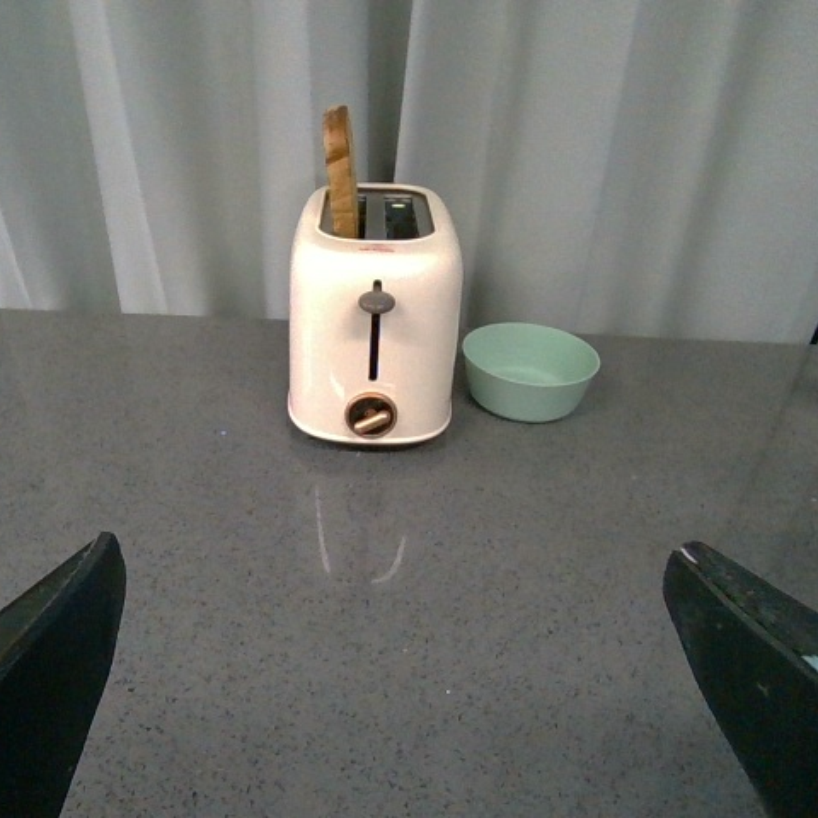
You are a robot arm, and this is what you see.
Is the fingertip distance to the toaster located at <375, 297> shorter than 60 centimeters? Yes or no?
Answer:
Yes.
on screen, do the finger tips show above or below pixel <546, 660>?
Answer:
Above.
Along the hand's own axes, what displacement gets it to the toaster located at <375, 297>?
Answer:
Right 2.3 centimeters / down 8.8 centimeters / forward 35.7 centimeters.
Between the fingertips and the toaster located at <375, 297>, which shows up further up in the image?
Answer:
The toaster located at <375, 297>.
